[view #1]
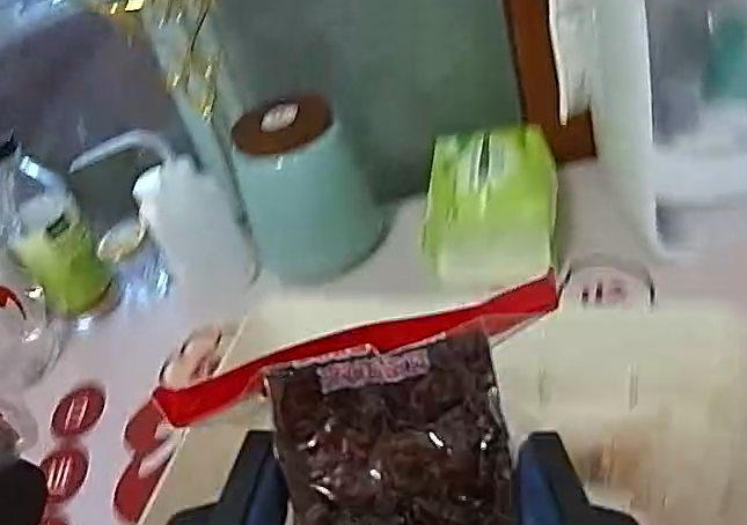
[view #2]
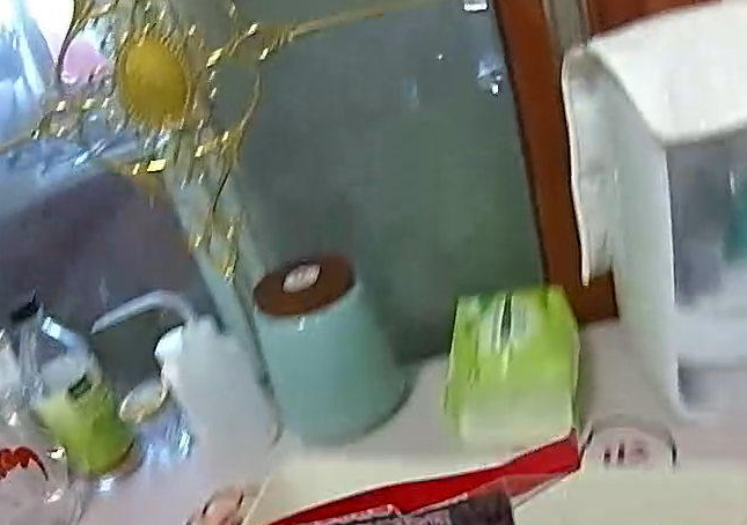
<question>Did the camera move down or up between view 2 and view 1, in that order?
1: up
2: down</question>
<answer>2: down</answer>
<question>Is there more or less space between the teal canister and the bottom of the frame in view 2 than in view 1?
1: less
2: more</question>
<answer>1: less</answer>
